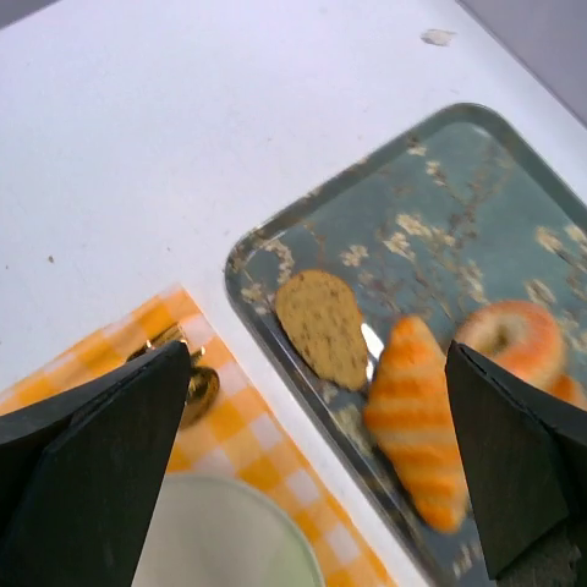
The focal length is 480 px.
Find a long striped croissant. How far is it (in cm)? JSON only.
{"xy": [417, 428], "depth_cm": 32.3}
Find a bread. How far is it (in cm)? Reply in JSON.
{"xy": [516, 341], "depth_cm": 35.4}
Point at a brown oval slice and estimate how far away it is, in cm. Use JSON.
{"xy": [323, 324], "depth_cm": 38.4}
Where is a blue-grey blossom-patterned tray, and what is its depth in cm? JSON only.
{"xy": [495, 208], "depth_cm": 44.5}
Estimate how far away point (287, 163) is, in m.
0.450
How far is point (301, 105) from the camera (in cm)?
46.9
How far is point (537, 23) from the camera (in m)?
0.459
